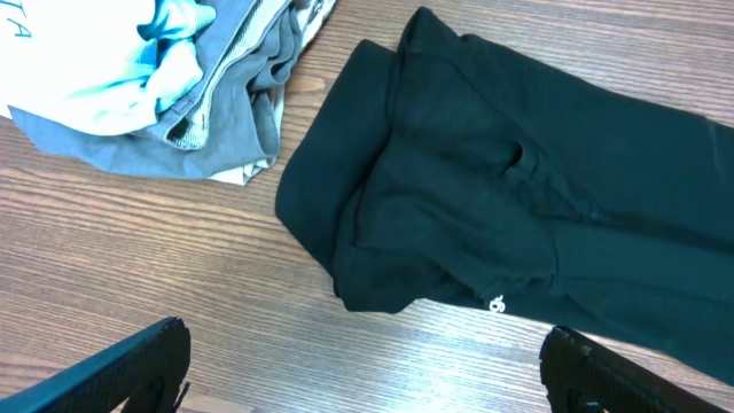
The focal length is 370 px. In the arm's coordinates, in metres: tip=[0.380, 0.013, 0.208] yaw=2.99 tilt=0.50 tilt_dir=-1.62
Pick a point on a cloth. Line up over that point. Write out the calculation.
Cloth: at (498, 188)
Where the gripper would land: (380, 260)
Offset right in the picture: about 0.093 m
Offset up in the picture: about 0.059 m
Picture right, in the arm's axes = (cos(yaw), sin(yaw)) = (cos(2.99), sin(2.99)) = (-0.989, 0.151)
Picture up, in the arm's axes = (-sin(yaw), cos(yaw)) = (-0.151, -0.989)
Move = offset right * picture right + offset up * picture up = 0.093 * (-0.989, 0.151) + 0.059 * (-0.151, -0.989) = (-0.101, -0.044) m
New position = tip + move = (0.380, 0.013) + (-0.101, -0.044) = (0.279, -0.031) m
Distance to move = sqrt((-0.101)^2 + (-0.044)^2) = 0.110 m
Lined up to begin with (within 0.02 m)? 0.110 >= 0.02, so no
